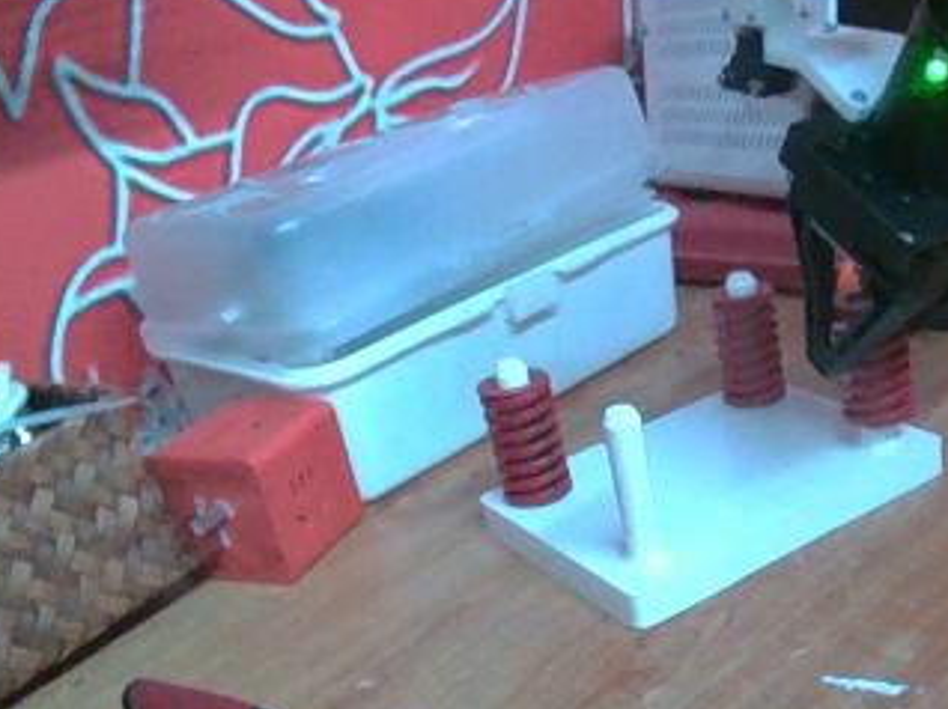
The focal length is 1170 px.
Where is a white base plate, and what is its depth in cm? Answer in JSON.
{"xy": [752, 487], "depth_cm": 47.0}
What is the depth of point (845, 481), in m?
0.464
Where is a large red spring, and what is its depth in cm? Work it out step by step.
Location: (520, 412)
Edges: (507, 361), (543, 505)
Apparent size = √((543 − 507)² + (505 − 361)²) = 148 px
Physical size ≈ 6.1 cm
Depth = focal length × physical size ÷ apparent size = 1170 × 6.1 ÷ 148 = 48.2 cm
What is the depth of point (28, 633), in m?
0.425
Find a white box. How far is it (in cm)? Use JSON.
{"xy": [585, 308], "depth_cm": 61.6}
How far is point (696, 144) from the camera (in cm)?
77.7
